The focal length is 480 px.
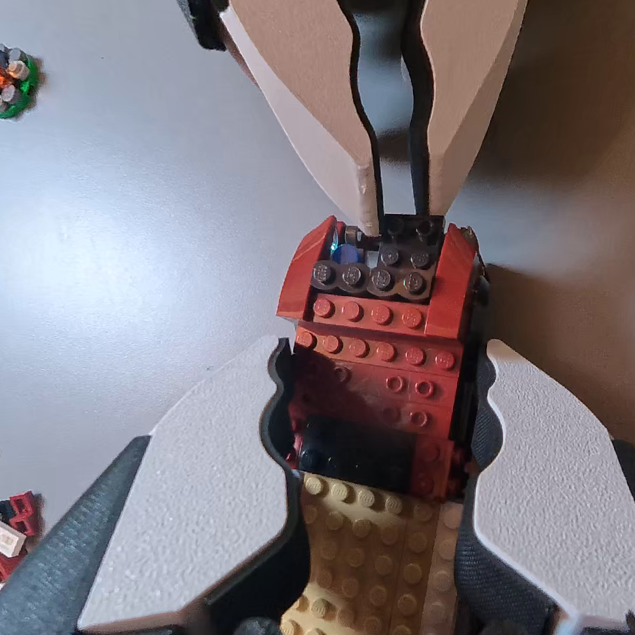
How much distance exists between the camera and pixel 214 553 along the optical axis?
6.8cm

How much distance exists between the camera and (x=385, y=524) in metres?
0.12

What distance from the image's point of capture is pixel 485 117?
0.12 meters

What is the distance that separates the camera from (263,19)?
10.9cm

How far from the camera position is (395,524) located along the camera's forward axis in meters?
0.12

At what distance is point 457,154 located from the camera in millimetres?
118

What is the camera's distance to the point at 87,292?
0.701ft

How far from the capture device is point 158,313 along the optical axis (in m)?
0.20

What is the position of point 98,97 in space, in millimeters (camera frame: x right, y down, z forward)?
(-90, -91, 237)

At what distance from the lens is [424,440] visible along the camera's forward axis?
0.12 meters
